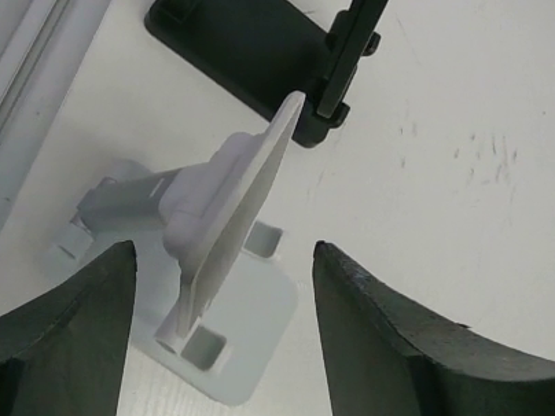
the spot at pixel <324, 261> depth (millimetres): 135
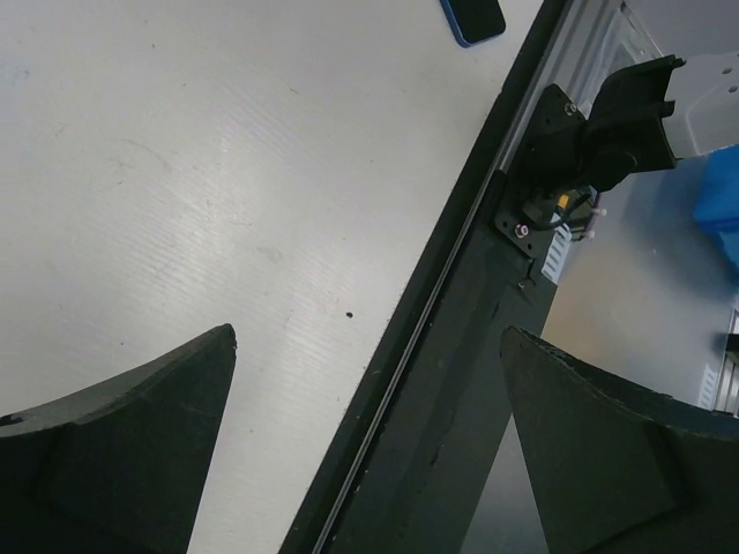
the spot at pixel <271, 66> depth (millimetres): 348
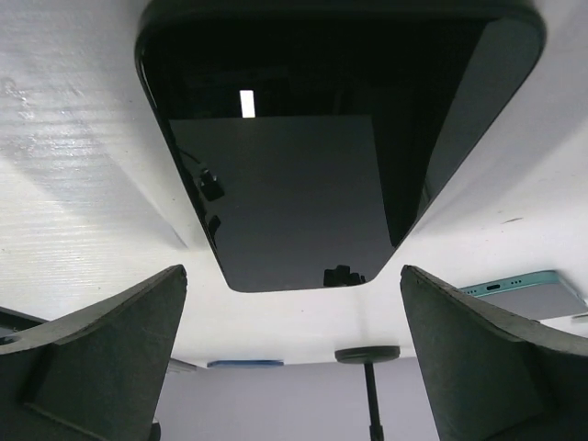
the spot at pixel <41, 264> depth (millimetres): 163
